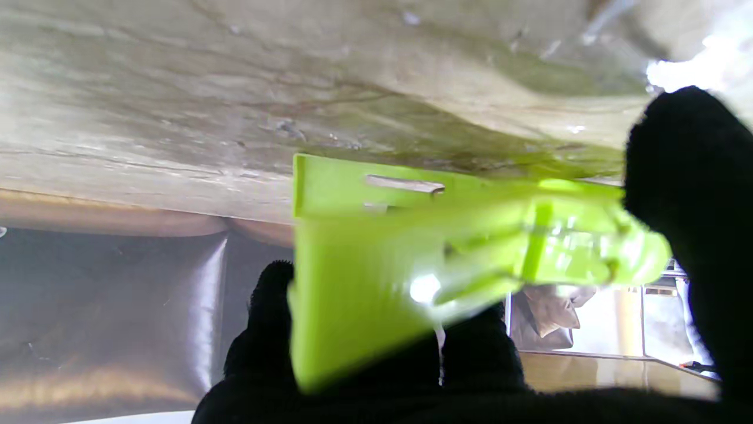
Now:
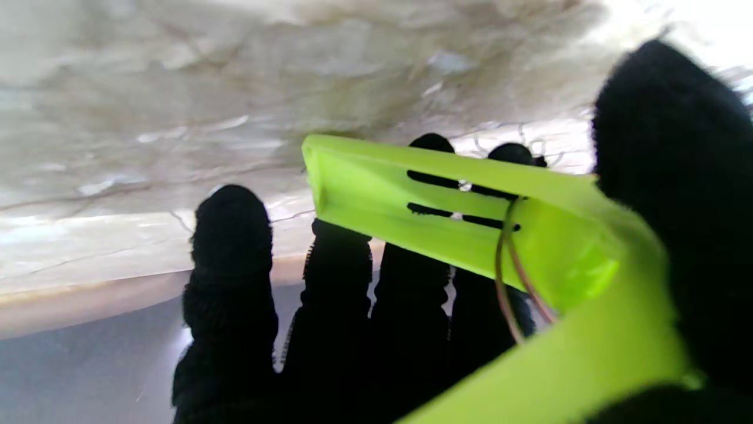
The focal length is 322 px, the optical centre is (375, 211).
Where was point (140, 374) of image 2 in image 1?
[170, 285]
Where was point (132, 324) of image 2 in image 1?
[172, 246]
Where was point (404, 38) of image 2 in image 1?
[406, 163]
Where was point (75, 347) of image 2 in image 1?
[129, 252]
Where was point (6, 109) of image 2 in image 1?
[225, 148]
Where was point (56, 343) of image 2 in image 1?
[116, 245]
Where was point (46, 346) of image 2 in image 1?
[108, 246]
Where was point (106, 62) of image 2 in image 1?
[280, 147]
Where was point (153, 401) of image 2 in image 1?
[176, 309]
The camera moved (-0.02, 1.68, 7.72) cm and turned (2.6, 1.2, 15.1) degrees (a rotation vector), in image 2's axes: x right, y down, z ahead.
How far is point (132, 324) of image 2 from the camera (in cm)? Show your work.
Same point in image 1: (172, 246)
Lens distortion: small
With the camera's turn undone = (172, 246) rotated by (-2.6, -1.2, -15.1) degrees = (179, 315)
Shift in x = 179 - 132 = 47 px
Pixels from centre = 179 - 375 = -196 px
Depth = (focal length * move right - pixels from centre * move ahead) / shift = (322 * (-0.02) - (-196) * 7.72) / 47 = (-6.44 - (-1513.12)) / 47 = 1506.68 / 47 = 32.1 cm
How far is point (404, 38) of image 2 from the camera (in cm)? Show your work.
Same point in image 1: (406, 163)
Lens distortion: small
With the camera's turn undone = (406, 163) rotated by (-2.6, -1.2, -15.1) degrees = (388, 172)
Shift in y = 172 - 38 = 134 px
Pixels from centre = 172 - 211 = -39 px
Depth = (focal length * move down - pixels from centre * move ahead) / shift = (322 * 1.68 - (-39) * 7.72) / 134 = (540.96 - (-301.08)) / 134 = 842.04 / 134 = 6.3 cm
